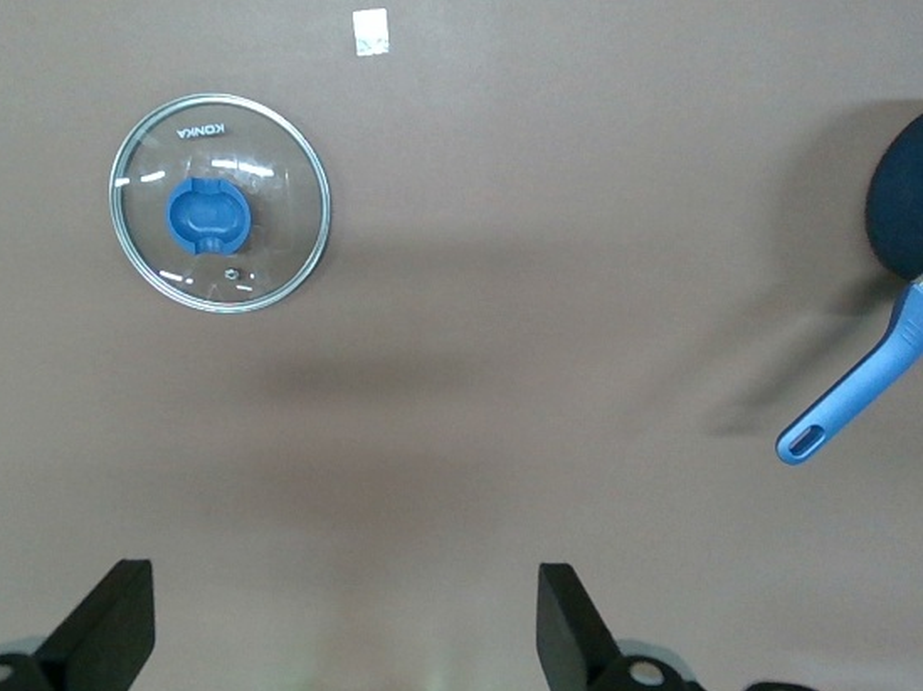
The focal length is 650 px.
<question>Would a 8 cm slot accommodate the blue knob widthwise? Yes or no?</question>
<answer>Yes</answer>
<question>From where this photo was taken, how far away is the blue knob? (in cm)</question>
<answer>It's 49.1 cm away.</answer>
